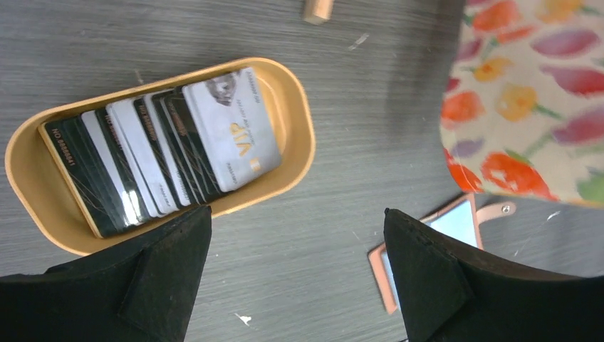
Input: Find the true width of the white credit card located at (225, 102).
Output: 5.5 centimetres
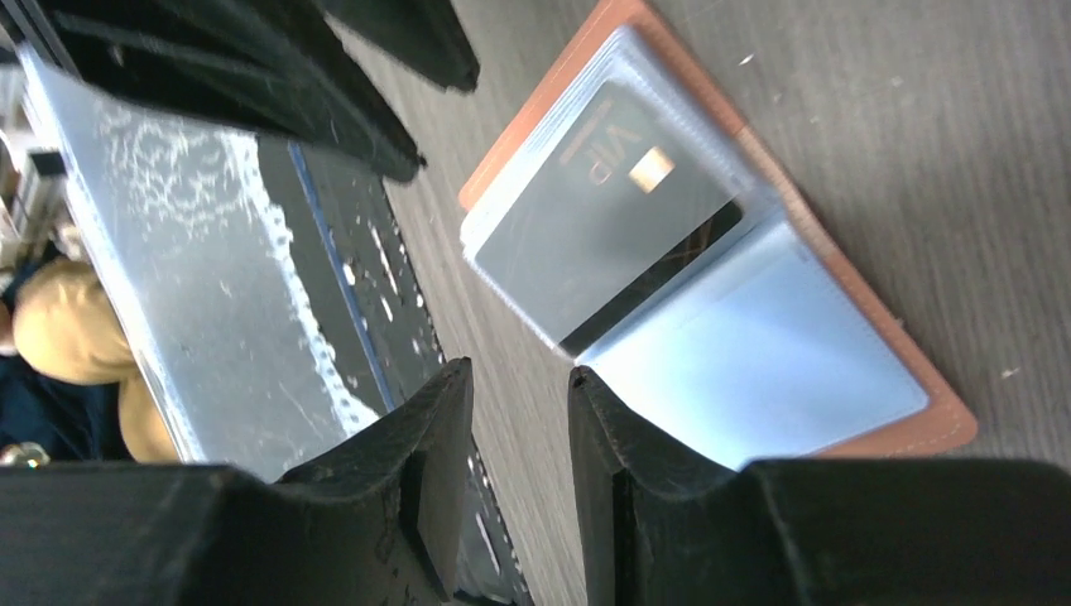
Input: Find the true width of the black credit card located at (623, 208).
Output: 5.3 centimetres
